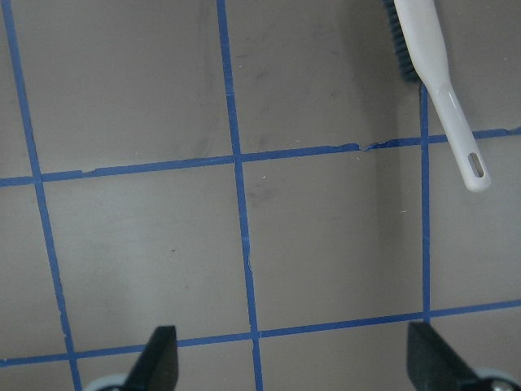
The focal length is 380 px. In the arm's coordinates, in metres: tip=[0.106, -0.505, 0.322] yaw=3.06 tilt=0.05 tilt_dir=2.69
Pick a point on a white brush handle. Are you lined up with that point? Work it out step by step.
White brush handle: pixel (417, 14)
Spot straight below the gripper: (260, 213)
Error right in the picture: about 0.167 m
Error up in the picture: about 0.221 m
Picture right, in the arm's axes = (cos(yaw), sin(yaw)) = (cos(3.06), sin(3.06)) = (-0.997, 0.082)
Picture up, in the arm's axes = (-sin(yaw), cos(yaw)) = (-0.082, -0.997)
Move = error right * picture right + error up * picture up = 0.167 * (-0.997, 0.082) + 0.221 * (-0.082, -0.997) = (-0.185, -0.207) m
Target = tip + move = (0.106, -0.505) + (-0.185, -0.207) = (-0.079, -0.712) m
Distance to move = sqrt((-0.185)^2 + (-0.207)^2) = 0.278 m
Lined up (within 0.02 m)? 0.278 >= 0.02, so no
